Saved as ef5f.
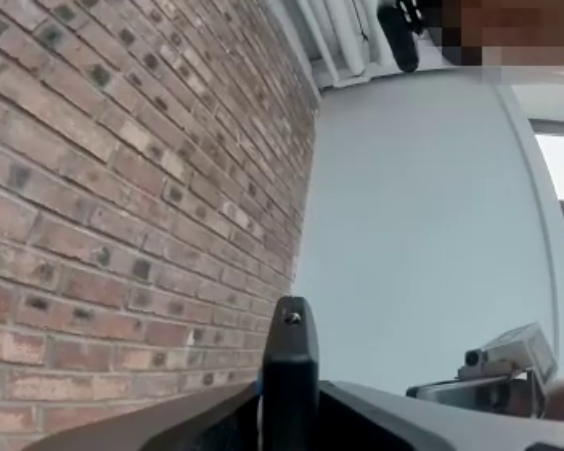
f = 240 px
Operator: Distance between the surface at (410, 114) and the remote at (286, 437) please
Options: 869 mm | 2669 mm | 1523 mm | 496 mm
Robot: 1523 mm
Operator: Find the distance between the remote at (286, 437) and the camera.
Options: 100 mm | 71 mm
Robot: 71 mm
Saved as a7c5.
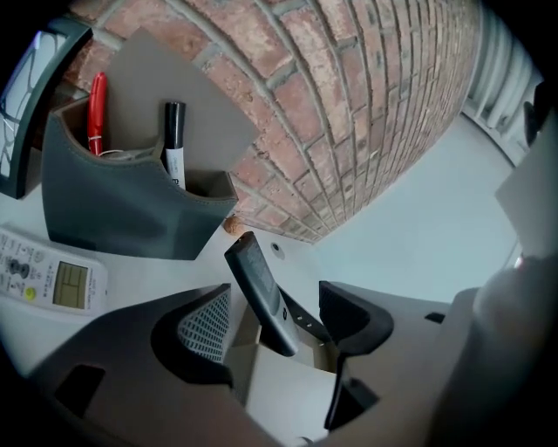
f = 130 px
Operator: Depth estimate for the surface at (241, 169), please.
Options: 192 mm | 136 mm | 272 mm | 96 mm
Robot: 192 mm
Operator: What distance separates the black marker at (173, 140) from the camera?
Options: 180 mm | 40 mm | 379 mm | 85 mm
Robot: 85 mm
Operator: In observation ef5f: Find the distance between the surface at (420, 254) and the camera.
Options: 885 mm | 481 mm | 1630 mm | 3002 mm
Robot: 885 mm
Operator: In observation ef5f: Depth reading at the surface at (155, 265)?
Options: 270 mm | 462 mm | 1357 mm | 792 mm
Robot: 462 mm
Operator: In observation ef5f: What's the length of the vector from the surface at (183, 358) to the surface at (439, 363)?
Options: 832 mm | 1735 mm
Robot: 832 mm
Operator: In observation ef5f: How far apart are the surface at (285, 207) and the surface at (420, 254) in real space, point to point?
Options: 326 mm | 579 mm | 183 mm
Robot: 579 mm
